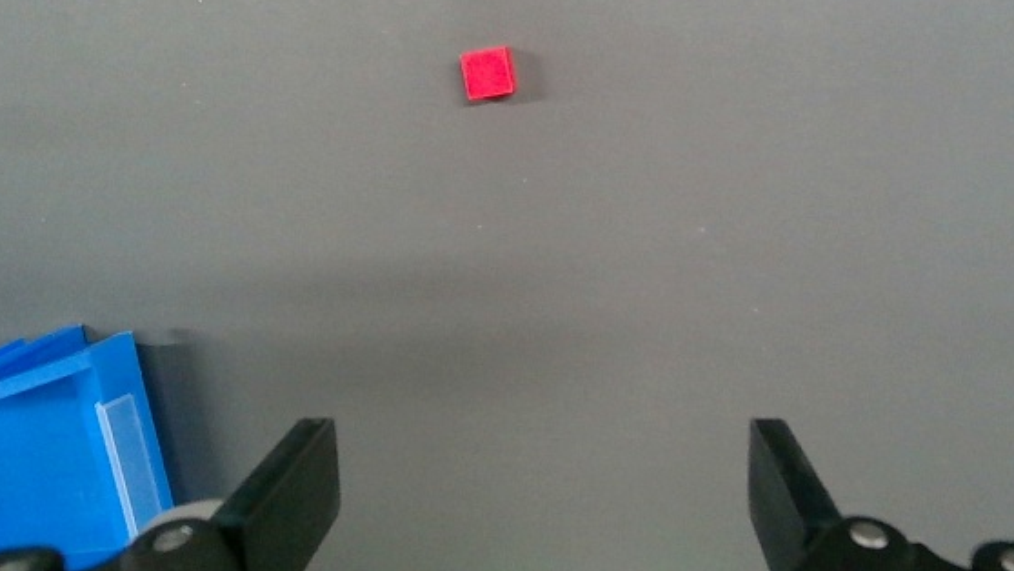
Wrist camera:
Input: In the real world, how wide is the red cube?
Output: About 38 mm.
